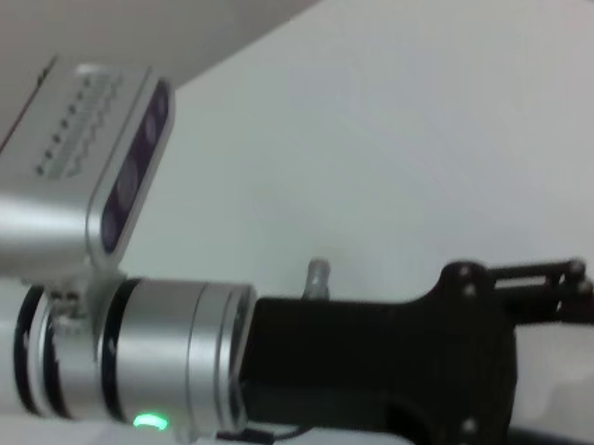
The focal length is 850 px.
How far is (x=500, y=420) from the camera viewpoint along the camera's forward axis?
0.905 feet

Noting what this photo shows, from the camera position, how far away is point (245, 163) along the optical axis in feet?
2.033

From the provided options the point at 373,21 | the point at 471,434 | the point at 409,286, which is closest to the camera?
the point at 471,434

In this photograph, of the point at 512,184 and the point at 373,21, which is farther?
the point at 373,21

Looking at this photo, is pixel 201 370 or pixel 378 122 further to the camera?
pixel 378 122

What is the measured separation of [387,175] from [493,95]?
0.293ft

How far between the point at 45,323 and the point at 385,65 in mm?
408

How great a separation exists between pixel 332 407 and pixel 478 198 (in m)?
0.246

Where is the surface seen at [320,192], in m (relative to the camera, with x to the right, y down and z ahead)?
(0.015, -0.020, 0.564)

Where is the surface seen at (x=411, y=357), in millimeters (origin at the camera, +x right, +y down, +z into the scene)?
(40, 47, 295)

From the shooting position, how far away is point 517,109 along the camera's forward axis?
55.3cm

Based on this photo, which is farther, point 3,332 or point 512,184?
point 512,184

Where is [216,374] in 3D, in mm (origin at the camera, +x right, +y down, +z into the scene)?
(-28, 54, 295)

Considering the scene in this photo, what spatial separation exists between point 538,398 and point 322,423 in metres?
0.156

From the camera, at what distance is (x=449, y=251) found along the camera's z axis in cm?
48.7

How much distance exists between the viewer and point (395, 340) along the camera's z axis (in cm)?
30.0

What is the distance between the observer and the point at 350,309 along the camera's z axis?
0.310 metres

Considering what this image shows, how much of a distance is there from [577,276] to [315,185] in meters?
0.259

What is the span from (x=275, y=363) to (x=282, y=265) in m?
0.226

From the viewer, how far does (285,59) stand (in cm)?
70.7

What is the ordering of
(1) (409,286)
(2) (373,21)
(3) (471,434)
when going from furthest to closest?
(2) (373,21) > (1) (409,286) > (3) (471,434)

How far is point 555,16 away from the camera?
60.4 centimetres

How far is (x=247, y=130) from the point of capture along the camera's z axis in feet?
2.130
